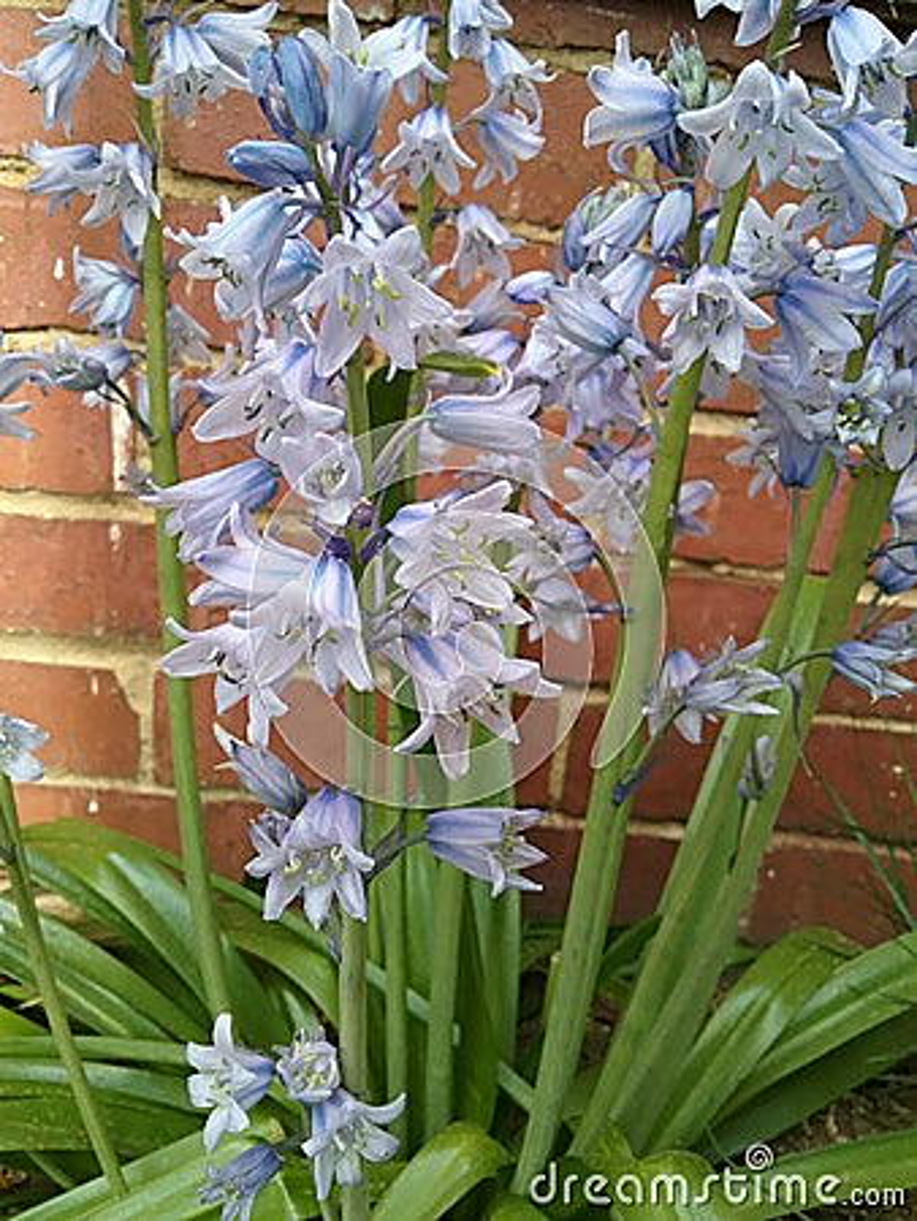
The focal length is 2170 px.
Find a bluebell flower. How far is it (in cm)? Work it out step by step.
Location: (761, 128)
Opposite edges: (682, 128), (815, 123)
Span in pixels = sqrt((815 - 682)^2 + (128 - 123)^2) = 133 px
Real span: about 3.2 cm
Distance = focal length * real span / span in pixels = 2170 * 3.2 / 133 = 52.2 cm
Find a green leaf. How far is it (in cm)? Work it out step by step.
Location: (744, 1029)
Opposite edges: (655, 1146), (826, 929)
Span in pixels = sqrt((826 - 655)^2 + (1146 - 929)^2) = 276 px
Real span: about 9.1 cm
Distance = focal length * real span / span in pixels = 2170 * 9.1 / 276 = 71.5 cm
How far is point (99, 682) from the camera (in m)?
0.82
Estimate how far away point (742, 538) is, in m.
0.81
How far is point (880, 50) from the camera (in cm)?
52.9
